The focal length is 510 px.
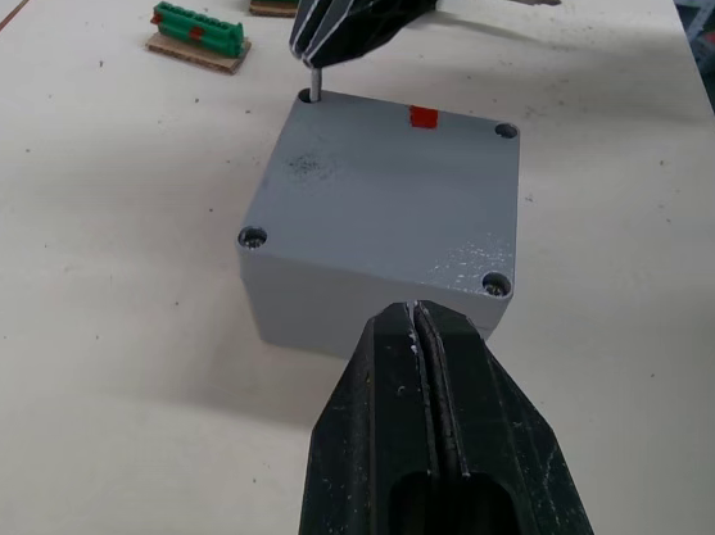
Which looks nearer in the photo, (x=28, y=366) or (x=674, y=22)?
(x=28, y=366)

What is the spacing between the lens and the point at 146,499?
0.15 m

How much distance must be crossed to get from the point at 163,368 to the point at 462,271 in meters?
0.10

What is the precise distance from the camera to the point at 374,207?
14.3 cm

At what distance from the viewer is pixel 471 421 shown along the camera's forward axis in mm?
62

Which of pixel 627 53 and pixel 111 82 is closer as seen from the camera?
pixel 111 82

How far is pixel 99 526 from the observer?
142 millimetres

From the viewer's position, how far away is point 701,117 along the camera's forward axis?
0.28 metres

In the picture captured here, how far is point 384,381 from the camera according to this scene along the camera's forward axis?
2.70 inches

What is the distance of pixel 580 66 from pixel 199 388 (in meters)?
0.27

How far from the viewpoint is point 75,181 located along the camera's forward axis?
0.691ft

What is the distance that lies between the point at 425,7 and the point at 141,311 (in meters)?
0.14

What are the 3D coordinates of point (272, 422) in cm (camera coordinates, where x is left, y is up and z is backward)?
(2.7, -5.0, -16.1)

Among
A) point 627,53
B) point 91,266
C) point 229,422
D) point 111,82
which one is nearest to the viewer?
point 229,422

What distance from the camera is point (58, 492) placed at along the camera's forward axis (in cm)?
14.6

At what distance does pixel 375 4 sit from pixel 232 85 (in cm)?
12.4

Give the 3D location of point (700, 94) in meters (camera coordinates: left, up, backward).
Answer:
(-0.198, 0.100, -0.288)

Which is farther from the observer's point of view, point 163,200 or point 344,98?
point 163,200

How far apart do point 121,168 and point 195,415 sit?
116mm

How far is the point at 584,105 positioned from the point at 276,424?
0.23m

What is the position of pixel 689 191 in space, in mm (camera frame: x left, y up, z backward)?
(-160, 36, -240)

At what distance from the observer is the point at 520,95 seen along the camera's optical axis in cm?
27.1

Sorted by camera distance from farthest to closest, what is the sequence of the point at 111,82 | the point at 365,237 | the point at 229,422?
the point at 111,82, the point at 229,422, the point at 365,237
